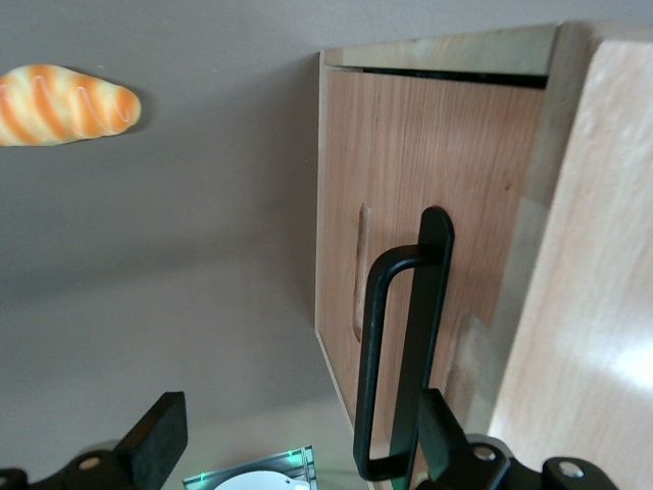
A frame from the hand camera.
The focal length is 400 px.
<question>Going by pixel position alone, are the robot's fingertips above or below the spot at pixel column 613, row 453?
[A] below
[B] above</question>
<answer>B</answer>
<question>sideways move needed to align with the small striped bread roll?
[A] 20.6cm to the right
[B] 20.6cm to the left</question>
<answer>B</answer>
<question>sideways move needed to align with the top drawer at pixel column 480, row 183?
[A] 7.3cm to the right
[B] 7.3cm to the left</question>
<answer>A</answer>
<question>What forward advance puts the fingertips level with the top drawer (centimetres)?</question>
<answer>0.9cm</answer>
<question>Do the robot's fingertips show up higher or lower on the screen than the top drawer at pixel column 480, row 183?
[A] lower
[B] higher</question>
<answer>A</answer>
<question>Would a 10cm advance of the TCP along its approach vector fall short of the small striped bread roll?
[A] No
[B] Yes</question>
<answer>B</answer>
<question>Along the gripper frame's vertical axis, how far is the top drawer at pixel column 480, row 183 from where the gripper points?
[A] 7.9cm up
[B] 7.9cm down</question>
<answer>A</answer>
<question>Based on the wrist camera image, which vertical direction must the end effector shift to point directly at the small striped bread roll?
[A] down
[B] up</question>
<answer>B</answer>
